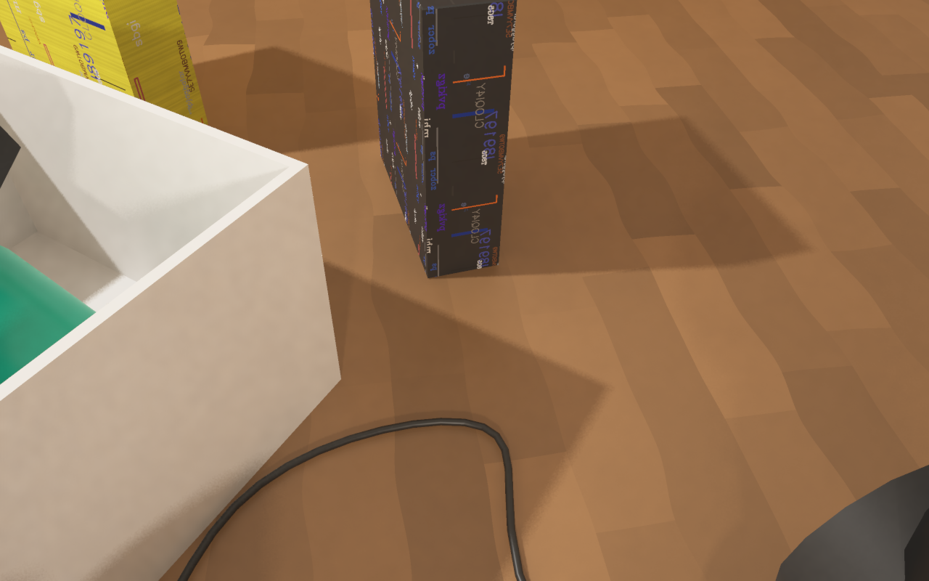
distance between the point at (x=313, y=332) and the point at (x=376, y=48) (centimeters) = 26.5
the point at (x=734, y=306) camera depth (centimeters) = 54.3
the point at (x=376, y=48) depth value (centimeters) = 58.5
